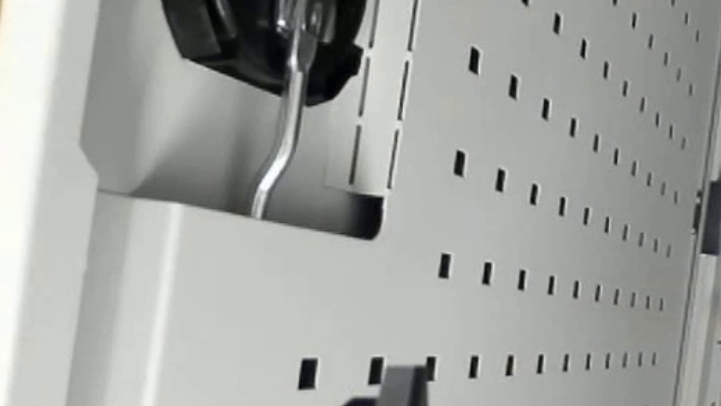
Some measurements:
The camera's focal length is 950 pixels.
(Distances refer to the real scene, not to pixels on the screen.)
distance between the spot at (62, 124) and the spot at (76, 281):
1.3 inches
measured depth of the perforated door at (375, 298):
12.5 inches
range to the spot at (255, 250):
10.3 inches
distance from camera to the spot at (270, 230):
10.5 inches
sensor-to-spot at (306, 180) distance:
11.9 inches
far object the spot at (384, 302) vs the spot at (62, 124):
the spot at (384, 302)
